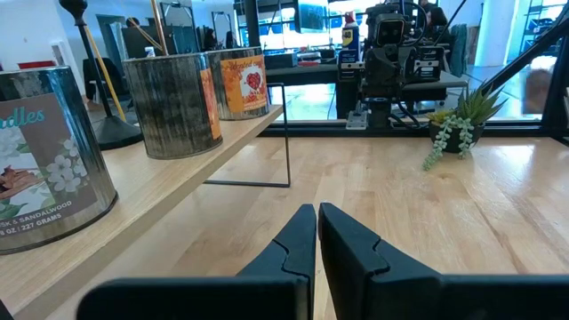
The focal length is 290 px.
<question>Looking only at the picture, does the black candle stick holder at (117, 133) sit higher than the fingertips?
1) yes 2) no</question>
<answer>1)</answer>
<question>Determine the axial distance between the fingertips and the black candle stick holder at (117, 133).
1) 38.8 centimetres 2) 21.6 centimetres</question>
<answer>2)</answer>
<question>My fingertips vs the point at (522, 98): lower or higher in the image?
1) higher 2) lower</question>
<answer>2)</answer>
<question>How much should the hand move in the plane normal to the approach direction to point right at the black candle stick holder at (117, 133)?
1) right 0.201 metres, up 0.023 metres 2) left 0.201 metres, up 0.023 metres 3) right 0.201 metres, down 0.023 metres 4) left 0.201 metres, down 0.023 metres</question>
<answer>4)</answer>
